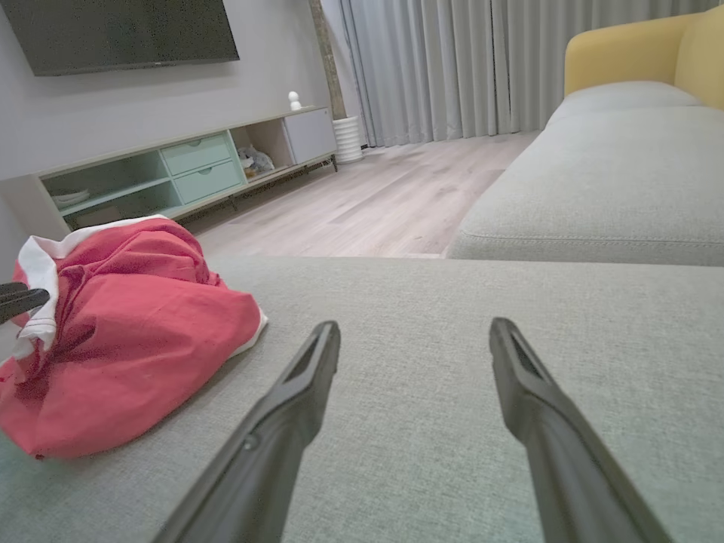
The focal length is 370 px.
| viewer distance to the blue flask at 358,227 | not visible |
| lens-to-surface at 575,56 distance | 2.19 meters |
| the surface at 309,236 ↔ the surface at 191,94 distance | 1.37 meters |
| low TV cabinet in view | yep |
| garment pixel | 123,340 |
